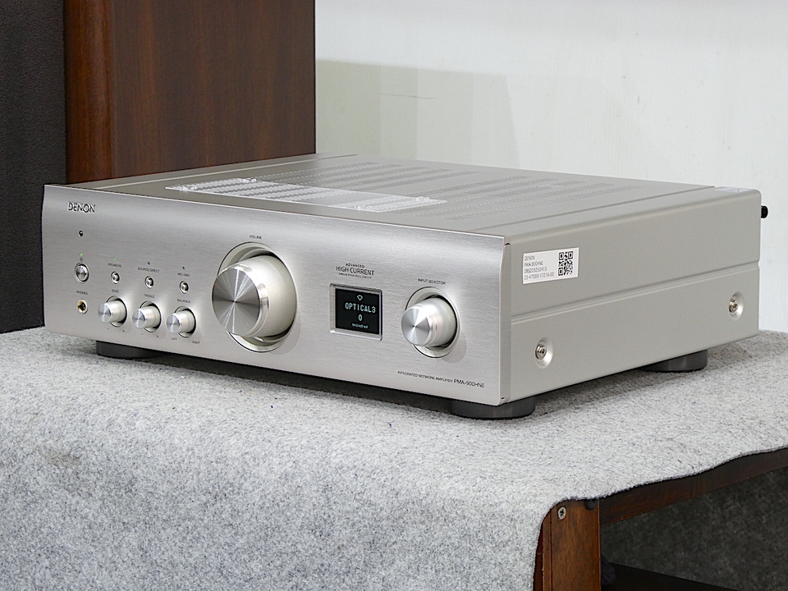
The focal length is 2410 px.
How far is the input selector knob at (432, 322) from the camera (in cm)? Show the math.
Edges: (401, 322), (456, 322)
Physical size ≈ 3.6 cm
Size in the image = 456 - 401 = 55 px
Distance from the camera = focal length * physical size / size in the image = 2410 * 3.6 / 55 = 157.7 cm
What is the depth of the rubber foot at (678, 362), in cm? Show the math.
Edges: (642, 369), (707, 353)
Physical size ≈ 5.0 cm
Size in the image = sqrt((707 - 642)^2 + (369 - 353)^2) = 67 px
Distance from the camera = focal length * physical size / size in the image = 2410 * 5.0 / 67 = 179.9 cm
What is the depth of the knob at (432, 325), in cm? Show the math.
Edges: (401, 322), (456, 322)
Physical size ≈ 3.6 cm
Size in the image = 456 - 401 = 55 px
Distance from the camera = focal length * physical size / size in the image = 2410 * 3.6 / 55 = 157.7 cm
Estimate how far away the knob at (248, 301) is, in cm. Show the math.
Edges: (211, 297), (296, 297)
Physical size ≈ 5.9 cm
Size in the image = 296 - 211 = 85 px
Distance from the camera = focal length * physical size / size in the image = 2410 * 5.9 / 85 = 167.3 cm
